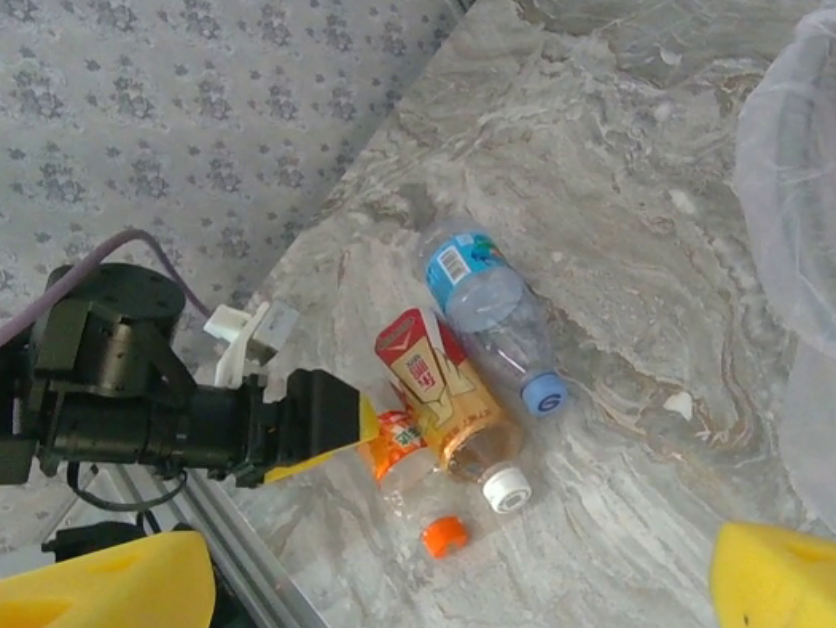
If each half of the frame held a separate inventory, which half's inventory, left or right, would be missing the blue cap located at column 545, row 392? left
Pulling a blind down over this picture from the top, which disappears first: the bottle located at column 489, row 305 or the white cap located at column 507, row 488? the bottle
